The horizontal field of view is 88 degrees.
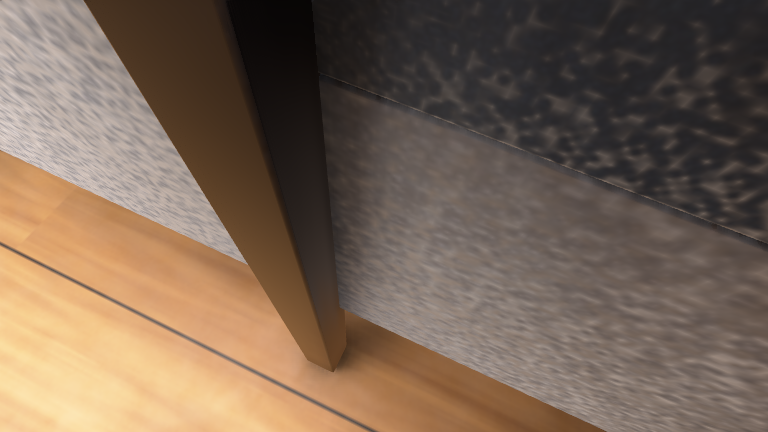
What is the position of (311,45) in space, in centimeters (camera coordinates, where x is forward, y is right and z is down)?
(10.8, -2.0, -4.6)

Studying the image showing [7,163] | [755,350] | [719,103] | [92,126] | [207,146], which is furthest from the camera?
[7,163]

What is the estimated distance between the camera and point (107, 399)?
49.5 cm

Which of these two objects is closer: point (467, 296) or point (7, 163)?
point (467, 296)

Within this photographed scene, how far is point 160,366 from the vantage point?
0.517 metres

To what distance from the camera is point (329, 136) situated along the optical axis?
14.3 centimetres

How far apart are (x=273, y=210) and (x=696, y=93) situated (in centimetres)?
12.0

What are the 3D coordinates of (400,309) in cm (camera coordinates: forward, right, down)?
(27.8, 1.1, 6.5)

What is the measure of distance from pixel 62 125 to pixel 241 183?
0.676ft

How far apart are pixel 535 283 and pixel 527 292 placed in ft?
0.037

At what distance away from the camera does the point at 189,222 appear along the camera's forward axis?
323 mm

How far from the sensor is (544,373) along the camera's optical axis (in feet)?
0.860

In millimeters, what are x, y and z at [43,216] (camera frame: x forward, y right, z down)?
(602, -512, 1)

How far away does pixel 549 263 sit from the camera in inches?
5.98

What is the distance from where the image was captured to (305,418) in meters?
0.501

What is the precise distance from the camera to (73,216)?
60.6 cm

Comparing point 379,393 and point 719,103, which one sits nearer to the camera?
point 719,103

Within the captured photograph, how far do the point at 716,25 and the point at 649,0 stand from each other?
12 millimetres

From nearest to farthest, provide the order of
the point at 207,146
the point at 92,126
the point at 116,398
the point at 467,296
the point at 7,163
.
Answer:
the point at 207,146, the point at 467,296, the point at 92,126, the point at 116,398, the point at 7,163

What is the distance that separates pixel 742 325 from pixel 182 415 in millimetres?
555

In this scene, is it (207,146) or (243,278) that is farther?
(243,278)

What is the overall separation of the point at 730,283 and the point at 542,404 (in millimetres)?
481

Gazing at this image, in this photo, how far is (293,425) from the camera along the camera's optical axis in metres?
0.497
